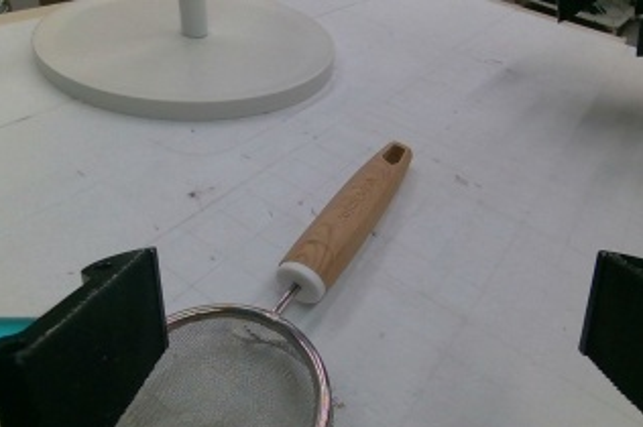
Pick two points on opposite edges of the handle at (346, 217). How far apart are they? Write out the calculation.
Physical span ≈ 2.2 cm
Endpoints: (328, 203), (367, 233)
Span in pixels = √((367 − 328)² + (233 − 203)²) = 49 px
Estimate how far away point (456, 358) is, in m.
0.170
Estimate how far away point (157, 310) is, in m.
0.092
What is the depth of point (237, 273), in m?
0.186
